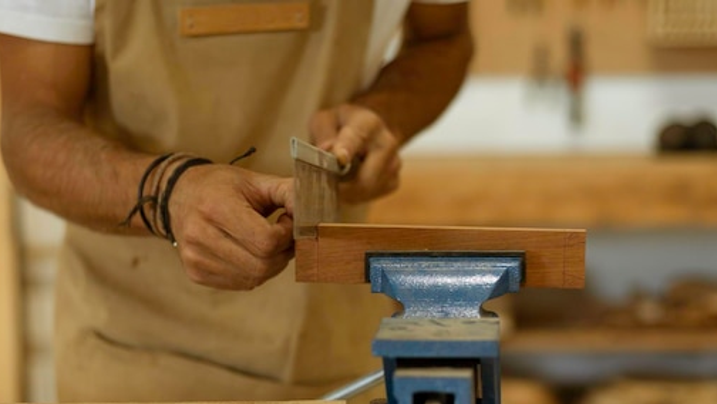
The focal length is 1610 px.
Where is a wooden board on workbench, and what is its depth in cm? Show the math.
Location: (393, 238)
Opposite edges: (296, 249), (583, 252)
Size in the image = sqrt((583 - 296)^2 + (252 - 249)^2) = 287 px
Actual size ≈ 23.5 cm
Depth = focal length * actual size / size in the image = 1610 * 23.5 / 287 = 131.8 cm
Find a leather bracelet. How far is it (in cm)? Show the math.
Location: (168, 194)
Opposite edges: (162, 235), (192, 157)
Size in the image = sqrt((192 - 162)^2 + (235 - 157)^2) = 84 px
Actual size ≈ 7.4 cm
Depth = focal length * actual size / size in the image = 1610 * 7.4 / 84 = 141.8 cm
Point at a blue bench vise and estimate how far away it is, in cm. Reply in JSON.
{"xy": [443, 360], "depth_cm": 119.6}
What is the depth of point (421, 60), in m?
1.805
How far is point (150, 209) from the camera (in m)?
1.439
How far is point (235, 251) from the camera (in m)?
1.349
